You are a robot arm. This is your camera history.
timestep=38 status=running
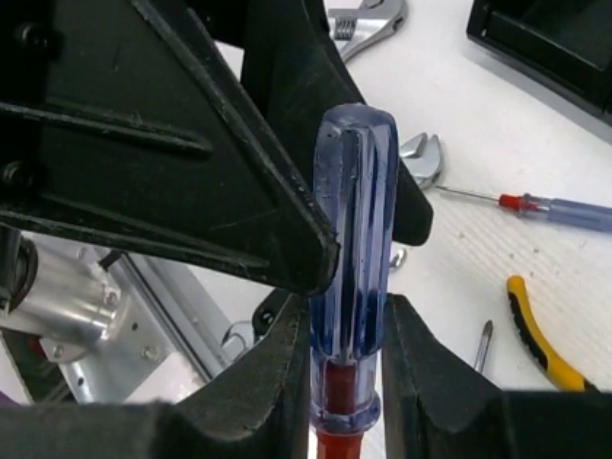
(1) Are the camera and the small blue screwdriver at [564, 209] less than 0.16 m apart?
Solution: no
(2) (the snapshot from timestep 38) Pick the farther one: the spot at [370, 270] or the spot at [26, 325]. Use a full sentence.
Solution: Given the spot at [370, 270] and the spot at [26, 325], the farther one from the lens is the spot at [26, 325].
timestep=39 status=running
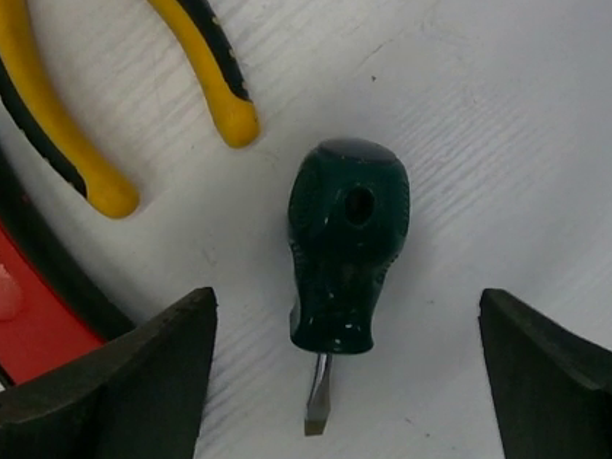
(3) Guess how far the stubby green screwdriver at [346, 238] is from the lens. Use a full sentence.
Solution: The stubby green screwdriver at [346, 238] has a depth from the camera of 0.145 m.
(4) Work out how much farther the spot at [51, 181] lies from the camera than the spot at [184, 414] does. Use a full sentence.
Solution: In this image, the spot at [51, 181] is behind the spot at [184, 414] by roughly 0.044 m.
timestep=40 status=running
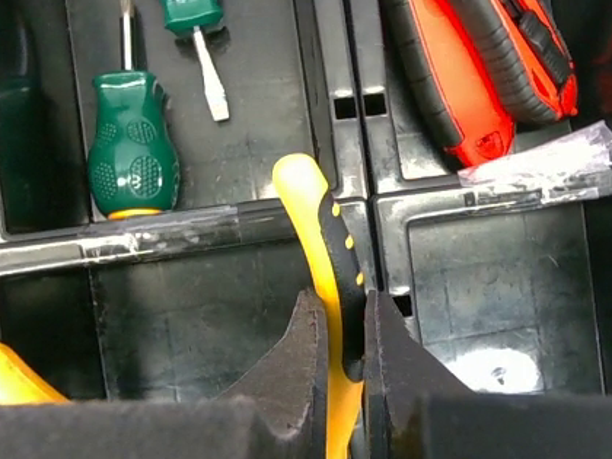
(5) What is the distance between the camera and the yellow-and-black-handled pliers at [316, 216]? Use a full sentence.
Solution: Seen from the camera, the yellow-and-black-handled pliers at [316, 216] lie at a depth of 0.127 m.
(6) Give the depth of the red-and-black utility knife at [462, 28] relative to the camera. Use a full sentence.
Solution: The distance from the camera to the red-and-black utility knife at [462, 28] is 0.223 m.
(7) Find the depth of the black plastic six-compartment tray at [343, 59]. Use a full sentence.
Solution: The black plastic six-compartment tray at [343, 59] is at a depth of 0.179 m.
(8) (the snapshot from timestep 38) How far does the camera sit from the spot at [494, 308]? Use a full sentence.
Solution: The depth of the spot at [494, 308] is 0.357 m.
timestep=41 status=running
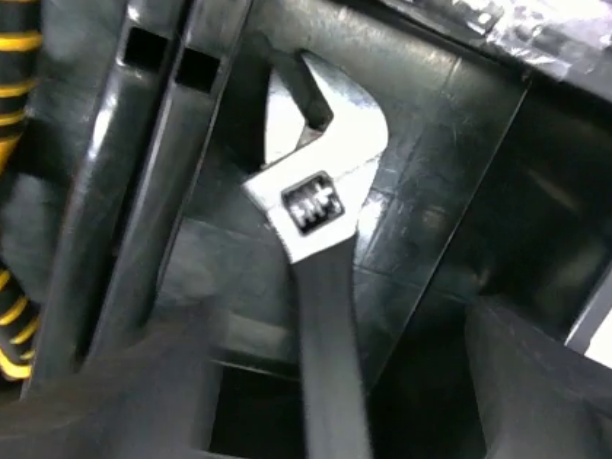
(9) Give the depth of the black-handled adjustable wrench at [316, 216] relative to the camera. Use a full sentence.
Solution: Along the camera's viewing axis, the black-handled adjustable wrench at [316, 216] is 0.167 m out.
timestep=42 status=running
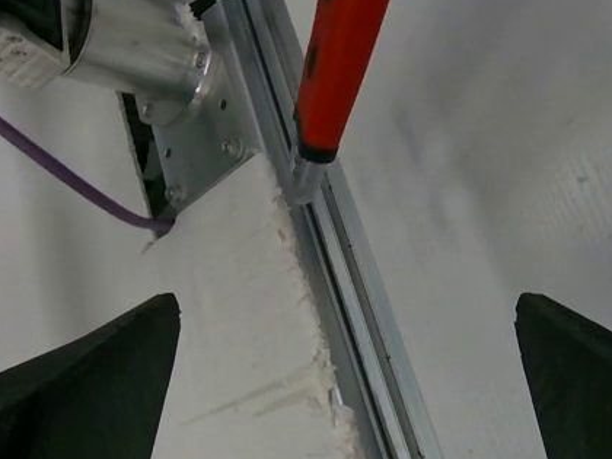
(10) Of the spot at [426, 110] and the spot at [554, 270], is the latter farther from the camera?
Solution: no
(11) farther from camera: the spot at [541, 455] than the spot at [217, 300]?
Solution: no
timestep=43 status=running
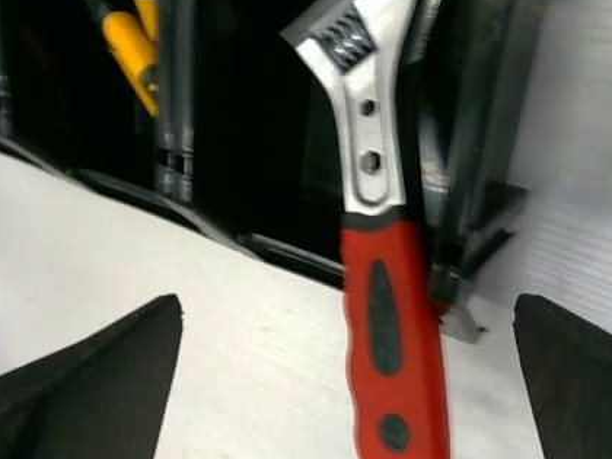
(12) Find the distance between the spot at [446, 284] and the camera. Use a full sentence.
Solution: The spot at [446, 284] lies at roughly 0.170 m from the camera.
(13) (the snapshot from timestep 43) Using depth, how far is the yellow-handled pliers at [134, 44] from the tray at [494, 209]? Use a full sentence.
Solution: In the real scene, the yellow-handled pliers at [134, 44] and the tray at [494, 209] are separated by 0.166 m, point to point.
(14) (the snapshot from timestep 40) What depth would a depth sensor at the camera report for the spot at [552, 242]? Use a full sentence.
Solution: The depth of the spot at [552, 242] is 0.251 m.
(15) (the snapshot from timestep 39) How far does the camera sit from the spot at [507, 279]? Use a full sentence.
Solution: The image puts the spot at [507, 279] at a depth of 0.183 m.
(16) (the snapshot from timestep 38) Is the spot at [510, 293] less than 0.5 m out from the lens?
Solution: yes
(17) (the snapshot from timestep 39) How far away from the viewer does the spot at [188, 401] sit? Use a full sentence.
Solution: The distance from the camera to the spot at [188, 401] is 0.130 m.
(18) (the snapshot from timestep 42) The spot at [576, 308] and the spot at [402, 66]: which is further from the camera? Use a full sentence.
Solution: Looking at the spot at [576, 308] and the spot at [402, 66], the one further back is the spot at [402, 66].
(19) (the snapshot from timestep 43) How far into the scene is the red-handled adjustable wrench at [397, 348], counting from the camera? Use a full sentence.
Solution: The distance from the camera to the red-handled adjustable wrench at [397, 348] is 0.195 m.
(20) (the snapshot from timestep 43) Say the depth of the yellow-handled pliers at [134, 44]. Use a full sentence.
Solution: The distance between the camera and the yellow-handled pliers at [134, 44] comes out to 0.248 m.
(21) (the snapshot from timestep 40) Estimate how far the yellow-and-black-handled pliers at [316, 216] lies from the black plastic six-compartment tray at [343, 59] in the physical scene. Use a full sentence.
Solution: The yellow-and-black-handled pliers at [316, 216] lie at a distance from the black plastic six-compartment tray at [343, 59] of about 0.073 m.
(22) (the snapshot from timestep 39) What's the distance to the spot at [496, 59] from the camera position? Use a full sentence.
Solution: The camera sees the spot at [496, 59] at a depth of 0.168 m.
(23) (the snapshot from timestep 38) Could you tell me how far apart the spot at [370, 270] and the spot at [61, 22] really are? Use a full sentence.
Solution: distance from the spot at [370, 270] to the spot at [61, 22] is roughly 0.087 m
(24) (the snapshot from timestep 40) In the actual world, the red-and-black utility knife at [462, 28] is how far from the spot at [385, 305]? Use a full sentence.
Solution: The real-world distance between the red-and-black utility knife at [462, 28] and the spot at [385, 305] is approximately 0.140 m.
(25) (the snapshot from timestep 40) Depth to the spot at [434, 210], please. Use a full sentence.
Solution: Along the camera's viewing axis, the spot at [434, 210] is 0.172 m out.
